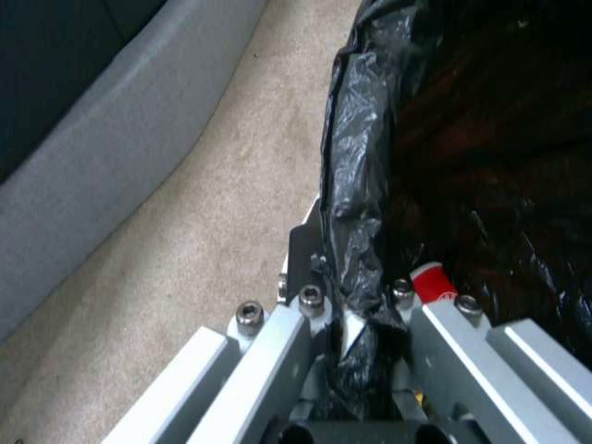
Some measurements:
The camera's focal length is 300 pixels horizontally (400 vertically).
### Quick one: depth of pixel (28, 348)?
0.47 metres

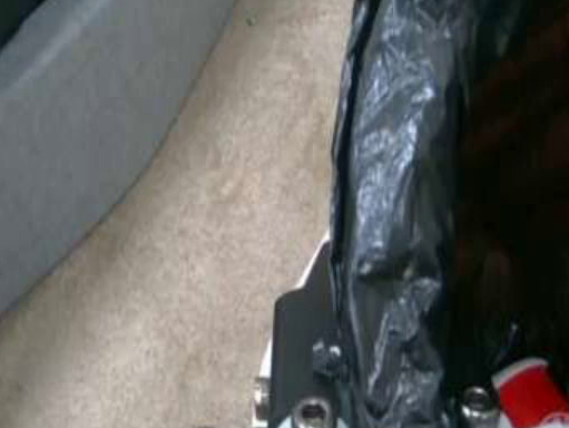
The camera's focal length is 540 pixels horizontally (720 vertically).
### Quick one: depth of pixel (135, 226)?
0.61 metres

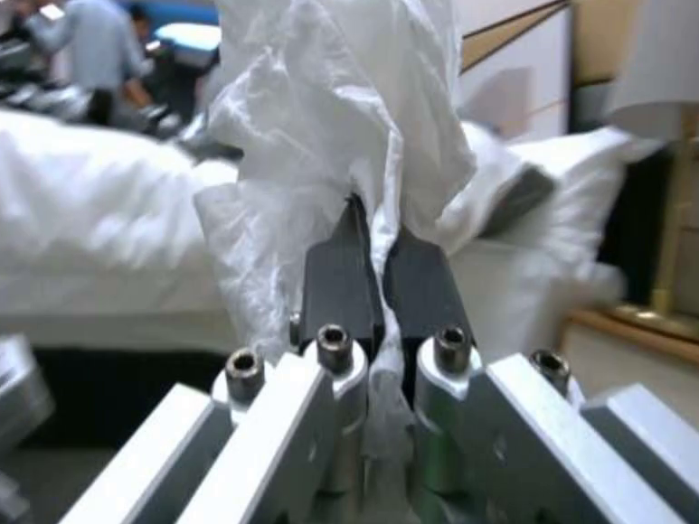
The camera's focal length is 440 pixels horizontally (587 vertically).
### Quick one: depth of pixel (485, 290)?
0.90 metres

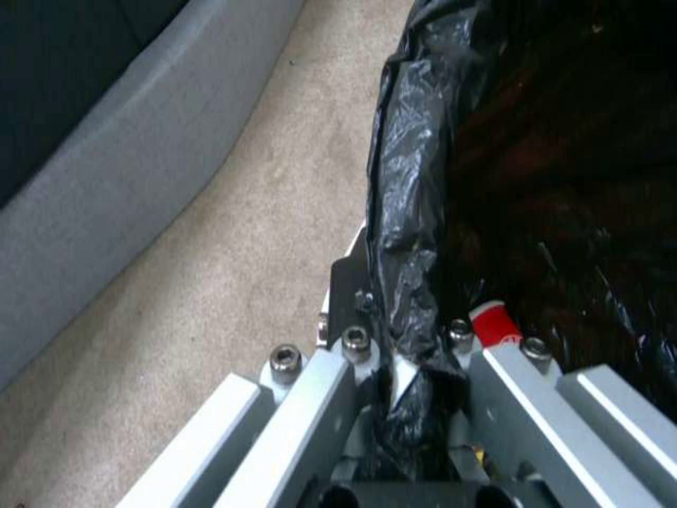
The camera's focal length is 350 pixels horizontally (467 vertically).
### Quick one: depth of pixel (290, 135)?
0.63 metres

